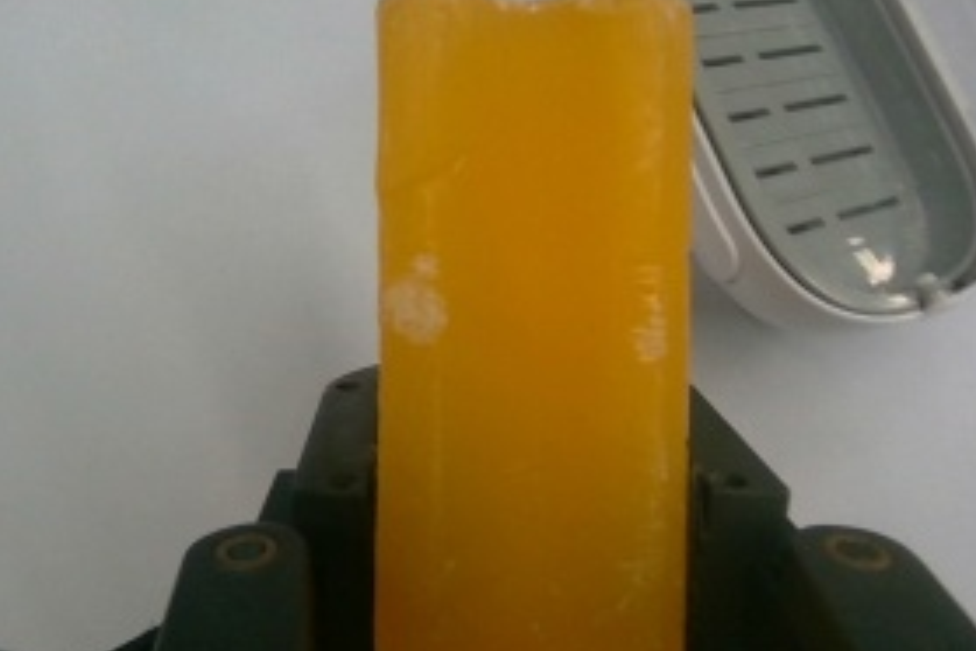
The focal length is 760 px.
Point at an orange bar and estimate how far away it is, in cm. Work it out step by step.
Position in the image: (536, 99)
Edges: (384, 390), (688, 391)
Size in pixels = √((688 − 384)² + (391 − 390)²) = 304 px
Physical size ≈ 3.0 cm
Distance = focal length × physical size ÷ size in pixels = 760 × 3.0 ÷ 304 = 7.5 cm
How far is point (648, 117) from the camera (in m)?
0.073
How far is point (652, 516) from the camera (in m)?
0.074
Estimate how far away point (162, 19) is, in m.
0.232
